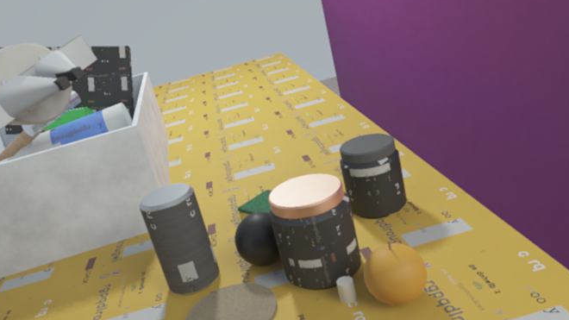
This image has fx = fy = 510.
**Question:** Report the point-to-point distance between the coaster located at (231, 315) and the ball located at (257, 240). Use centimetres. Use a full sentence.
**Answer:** The real-world distance between the coaster located at (231, 315) and the ball located at (257, 240) is approximately 9.2 centimeters.

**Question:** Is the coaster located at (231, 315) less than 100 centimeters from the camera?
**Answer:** yes

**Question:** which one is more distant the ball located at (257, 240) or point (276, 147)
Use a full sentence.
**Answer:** In this photo, of the ball located at (257, 240) and point (276, 147), the more distant one is point (276, 147).

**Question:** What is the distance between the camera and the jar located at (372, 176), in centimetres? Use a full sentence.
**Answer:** The image puts the jar located at (372, 176) at a depth of 65.3 centimeters.

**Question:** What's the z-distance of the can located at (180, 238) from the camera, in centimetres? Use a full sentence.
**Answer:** The z-distance from the camera to the can located at (180, 238) is 58.4 centimeters.

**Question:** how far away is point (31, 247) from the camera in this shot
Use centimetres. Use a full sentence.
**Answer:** The depth of point (31, 247) is 77.5 centimeters.

